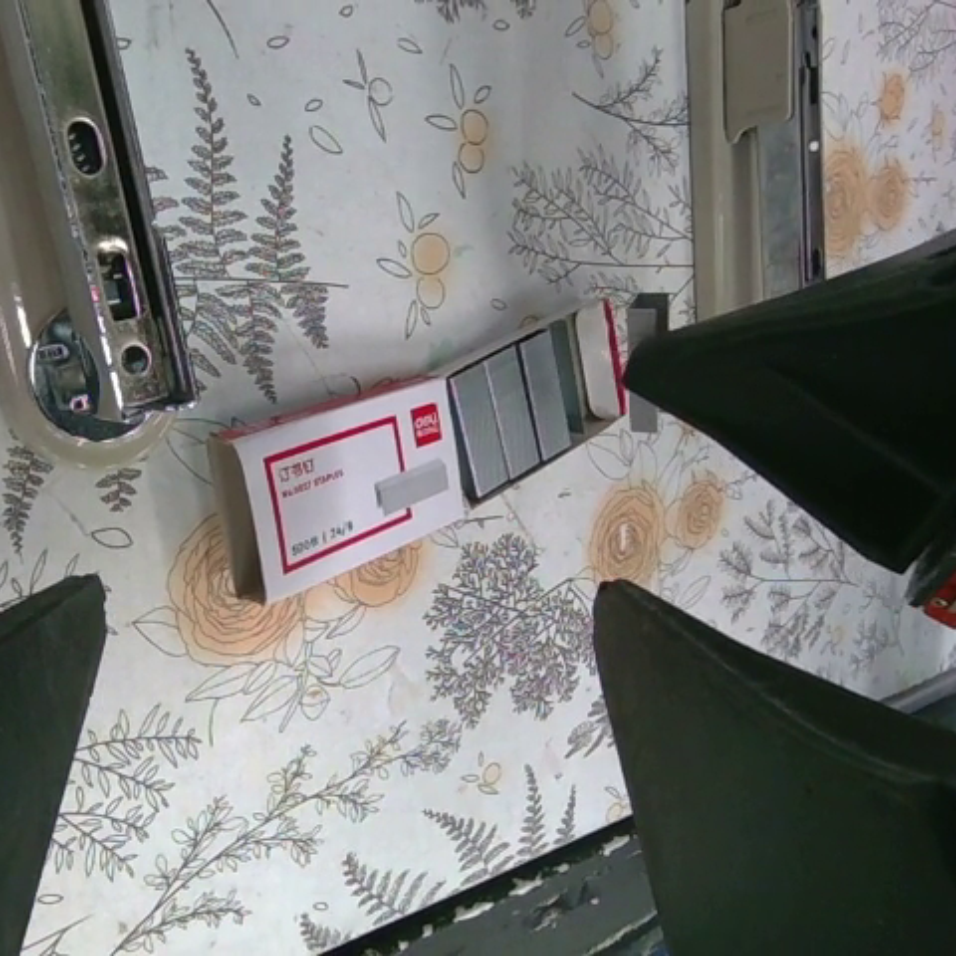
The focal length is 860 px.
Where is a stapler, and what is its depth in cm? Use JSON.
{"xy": [14, 58], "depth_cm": 14.2}
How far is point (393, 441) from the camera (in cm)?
21.1
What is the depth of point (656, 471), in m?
0.298
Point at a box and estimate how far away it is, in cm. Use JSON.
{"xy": [337, 473], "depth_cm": 19.9}
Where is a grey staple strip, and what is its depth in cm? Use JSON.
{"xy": [413, 486], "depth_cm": 21.7}
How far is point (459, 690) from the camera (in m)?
0.258
